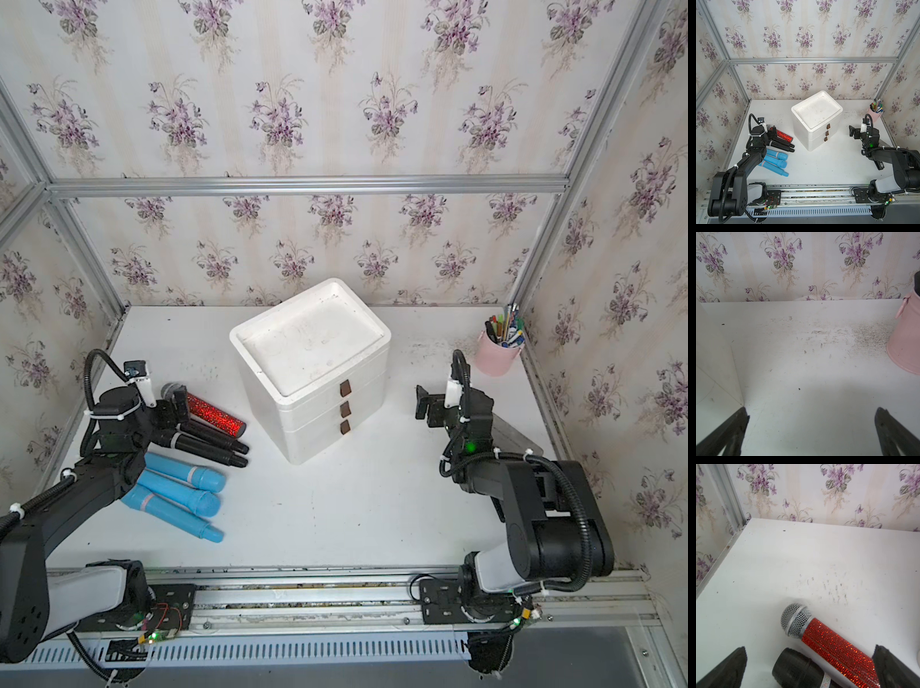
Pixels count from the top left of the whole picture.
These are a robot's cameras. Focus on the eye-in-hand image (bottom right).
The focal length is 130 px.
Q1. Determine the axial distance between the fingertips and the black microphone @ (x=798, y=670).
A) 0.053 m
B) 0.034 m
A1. B) 0.034 m

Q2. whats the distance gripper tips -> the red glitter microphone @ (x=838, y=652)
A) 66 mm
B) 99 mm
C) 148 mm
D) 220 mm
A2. B) 99 mm

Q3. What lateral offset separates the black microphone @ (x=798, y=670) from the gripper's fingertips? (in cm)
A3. Left 1.6 cm

